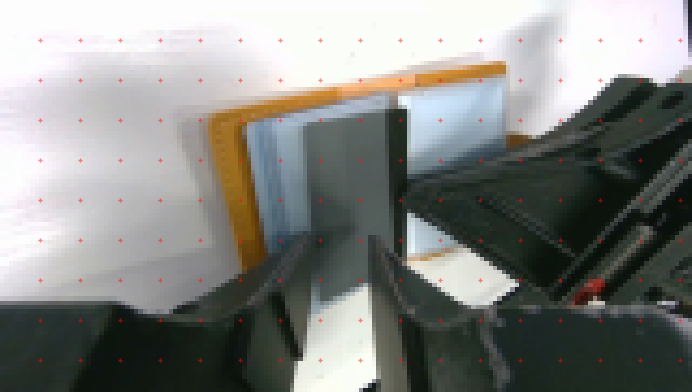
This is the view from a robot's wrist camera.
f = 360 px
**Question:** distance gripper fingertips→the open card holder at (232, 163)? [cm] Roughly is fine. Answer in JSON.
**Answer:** {"result_cm": 5}

